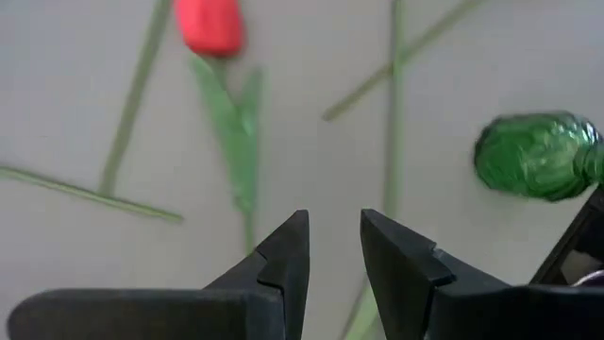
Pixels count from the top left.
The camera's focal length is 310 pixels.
L/R offset to the red tulip from the tips?
Answer: 2.7 in to the left, roughly.
Still short of the red tulip after the jaws advance 11 in straight ahead? Return a boolean.
Answer: False
To aim straight at the red tulip, how far up or down in the end effector's frame should the gripper travel?
Answer: Shift 3.0 in up to line up.
